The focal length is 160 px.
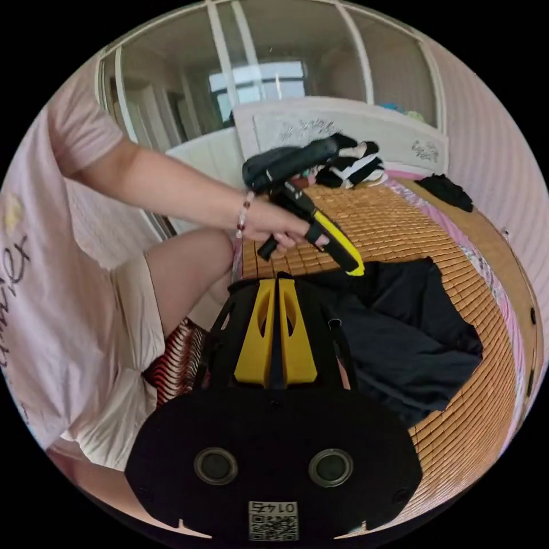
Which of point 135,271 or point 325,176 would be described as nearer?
point 135,271

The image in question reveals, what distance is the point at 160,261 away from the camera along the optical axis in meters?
0.306

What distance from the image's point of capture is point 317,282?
0.344 m

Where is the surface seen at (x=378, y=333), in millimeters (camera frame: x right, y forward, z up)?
(185, 244, -96)

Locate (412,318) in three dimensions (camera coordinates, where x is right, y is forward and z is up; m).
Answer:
(0.280, 0.250, -0.080)

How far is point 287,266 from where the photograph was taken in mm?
391

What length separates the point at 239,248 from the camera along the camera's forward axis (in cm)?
47.2

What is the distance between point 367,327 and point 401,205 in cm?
66.9

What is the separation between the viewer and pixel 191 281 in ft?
1.215

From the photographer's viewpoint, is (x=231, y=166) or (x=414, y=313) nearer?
(x=414, y=313)

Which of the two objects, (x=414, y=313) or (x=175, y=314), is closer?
(x=414, y=313)

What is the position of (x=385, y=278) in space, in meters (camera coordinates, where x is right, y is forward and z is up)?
(0.253, 0.317, 0.003)

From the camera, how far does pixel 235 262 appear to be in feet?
1.489

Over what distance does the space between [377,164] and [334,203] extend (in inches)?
15.99

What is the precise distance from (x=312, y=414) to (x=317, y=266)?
35.7 cm

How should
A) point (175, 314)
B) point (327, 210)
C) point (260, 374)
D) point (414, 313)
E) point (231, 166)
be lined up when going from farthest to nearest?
point (231, 166), point (327, 210), point (175, 314), point (414, 313), point (260, 374)

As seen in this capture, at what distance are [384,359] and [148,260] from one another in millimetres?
500

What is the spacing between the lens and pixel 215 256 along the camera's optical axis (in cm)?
42.1

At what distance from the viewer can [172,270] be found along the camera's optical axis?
32.4 centimetres

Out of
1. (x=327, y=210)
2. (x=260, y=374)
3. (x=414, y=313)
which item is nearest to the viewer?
(x=260, y=374)

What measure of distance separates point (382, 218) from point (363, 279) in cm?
34.9

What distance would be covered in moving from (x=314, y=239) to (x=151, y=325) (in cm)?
34.2

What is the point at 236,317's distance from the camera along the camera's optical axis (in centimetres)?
8.4
